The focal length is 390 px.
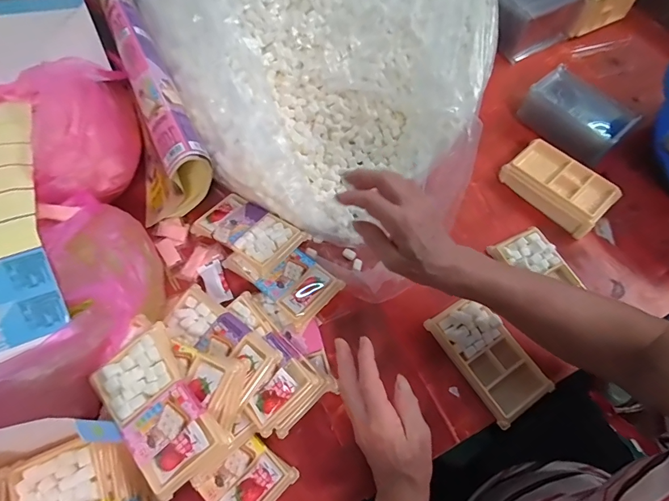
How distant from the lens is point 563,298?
0.361 meters

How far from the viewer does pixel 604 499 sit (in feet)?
0.922

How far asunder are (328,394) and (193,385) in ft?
0.465

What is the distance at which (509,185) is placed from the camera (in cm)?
55.0

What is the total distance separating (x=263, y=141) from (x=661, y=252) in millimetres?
552

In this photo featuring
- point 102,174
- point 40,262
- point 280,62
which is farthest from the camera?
point 280,62

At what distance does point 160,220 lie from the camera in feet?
1.743

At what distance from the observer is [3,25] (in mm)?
504

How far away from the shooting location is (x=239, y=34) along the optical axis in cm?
51.2

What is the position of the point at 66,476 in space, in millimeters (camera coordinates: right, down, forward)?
(-224, 190, 338)

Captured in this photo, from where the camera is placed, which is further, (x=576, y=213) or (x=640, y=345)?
(x=576, y=213)

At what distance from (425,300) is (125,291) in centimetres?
33.0

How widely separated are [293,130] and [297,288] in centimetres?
22.7

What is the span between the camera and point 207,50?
51.7 centimetres

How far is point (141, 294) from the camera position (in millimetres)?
408

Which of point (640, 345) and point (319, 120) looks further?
point (319, 120)

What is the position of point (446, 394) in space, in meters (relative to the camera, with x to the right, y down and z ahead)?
(0.127, 0.163, 0.430)

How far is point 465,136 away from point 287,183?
0.775 feet

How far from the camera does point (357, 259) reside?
19.59 inches

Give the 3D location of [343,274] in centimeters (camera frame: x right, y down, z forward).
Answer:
(1.1, 2.9, 47.2)

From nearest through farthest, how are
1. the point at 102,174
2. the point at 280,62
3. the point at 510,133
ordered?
the point at 102,174
the point at 280,62
the point at 510,133

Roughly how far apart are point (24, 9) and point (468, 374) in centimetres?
68.9

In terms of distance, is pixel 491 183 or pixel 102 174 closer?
pixel 102 174
